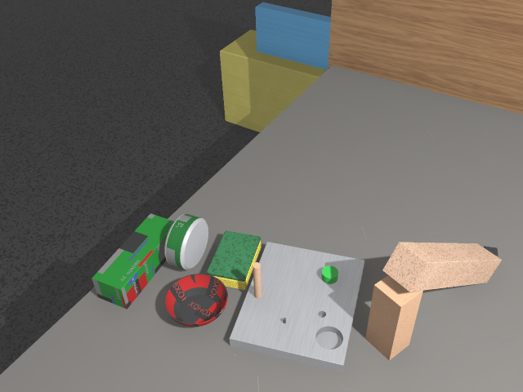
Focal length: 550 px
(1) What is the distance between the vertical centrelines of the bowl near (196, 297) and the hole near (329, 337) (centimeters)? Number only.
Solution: 20
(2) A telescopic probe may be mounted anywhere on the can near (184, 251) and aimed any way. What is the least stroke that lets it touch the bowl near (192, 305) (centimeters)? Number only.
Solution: 2
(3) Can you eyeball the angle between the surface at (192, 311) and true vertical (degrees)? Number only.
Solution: 90
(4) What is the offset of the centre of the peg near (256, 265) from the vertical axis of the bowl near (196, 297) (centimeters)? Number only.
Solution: 9
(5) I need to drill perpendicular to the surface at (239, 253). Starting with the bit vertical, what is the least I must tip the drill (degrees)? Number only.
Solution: 0
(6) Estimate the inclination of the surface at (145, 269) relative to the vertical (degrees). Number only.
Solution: 1
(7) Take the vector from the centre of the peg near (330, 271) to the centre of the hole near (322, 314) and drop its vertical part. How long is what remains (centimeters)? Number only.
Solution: 7
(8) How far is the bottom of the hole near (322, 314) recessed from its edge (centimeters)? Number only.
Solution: 1
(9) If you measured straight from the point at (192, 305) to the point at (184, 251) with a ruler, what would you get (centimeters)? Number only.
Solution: 8
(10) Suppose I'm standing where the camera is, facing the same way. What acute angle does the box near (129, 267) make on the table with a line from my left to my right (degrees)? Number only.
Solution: 65
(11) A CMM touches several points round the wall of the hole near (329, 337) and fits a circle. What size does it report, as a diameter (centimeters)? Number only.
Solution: 4
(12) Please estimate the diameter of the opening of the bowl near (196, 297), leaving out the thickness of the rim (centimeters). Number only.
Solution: 9
